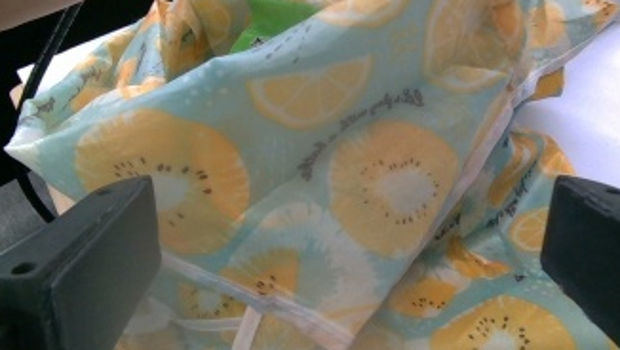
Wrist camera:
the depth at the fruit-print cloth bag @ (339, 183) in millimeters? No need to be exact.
118 millimetres

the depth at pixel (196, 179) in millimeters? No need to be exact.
102 millimetres

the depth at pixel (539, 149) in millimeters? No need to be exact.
213 millimetres

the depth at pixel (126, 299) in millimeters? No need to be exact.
74 millimetres

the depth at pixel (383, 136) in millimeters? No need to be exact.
125 millimetres

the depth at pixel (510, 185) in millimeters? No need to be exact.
198 millimetres

